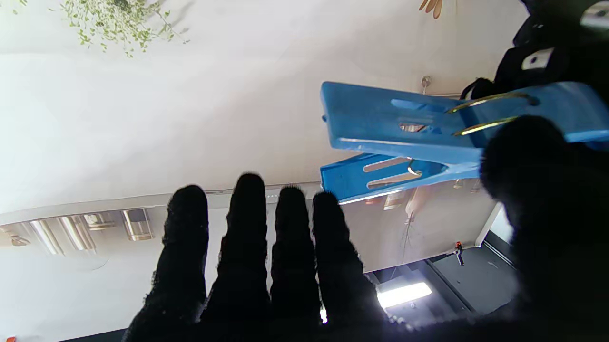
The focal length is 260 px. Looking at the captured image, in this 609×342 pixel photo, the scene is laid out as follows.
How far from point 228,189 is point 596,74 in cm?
70.8

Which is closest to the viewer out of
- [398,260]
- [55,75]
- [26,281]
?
[55,75]

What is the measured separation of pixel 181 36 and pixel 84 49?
18.8 centimetres

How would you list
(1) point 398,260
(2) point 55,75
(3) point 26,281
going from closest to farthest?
(2) point 55,75 < (3) point 26,281 < (1) point 398,260

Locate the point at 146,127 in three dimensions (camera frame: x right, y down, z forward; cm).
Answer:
(-35.4, -10.1, 61.6)

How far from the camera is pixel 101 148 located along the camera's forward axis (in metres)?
0.611

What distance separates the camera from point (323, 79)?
26.38 inches

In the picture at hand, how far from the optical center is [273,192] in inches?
29.91

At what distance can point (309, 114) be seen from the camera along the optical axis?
0.702 metres

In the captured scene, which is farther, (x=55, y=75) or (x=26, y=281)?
(x=26, y=281)

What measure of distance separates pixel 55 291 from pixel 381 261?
1060 mm

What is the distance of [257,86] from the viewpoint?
25.07 inches

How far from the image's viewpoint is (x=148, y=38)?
1.754 ft

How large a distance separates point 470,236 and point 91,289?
4.487 feet

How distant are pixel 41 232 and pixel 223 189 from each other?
1.557 ft

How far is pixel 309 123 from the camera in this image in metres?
0.712

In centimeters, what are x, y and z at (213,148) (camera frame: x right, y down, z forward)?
(-21.5, -5.6, 67.9)

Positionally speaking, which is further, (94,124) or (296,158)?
(296,158)

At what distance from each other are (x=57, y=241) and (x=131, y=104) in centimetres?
44.0

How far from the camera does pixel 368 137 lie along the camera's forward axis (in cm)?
9.2

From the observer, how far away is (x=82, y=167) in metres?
0.619

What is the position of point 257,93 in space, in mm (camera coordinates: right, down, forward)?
(-94, -189, 645)

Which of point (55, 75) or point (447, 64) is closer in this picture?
point (55, 75)
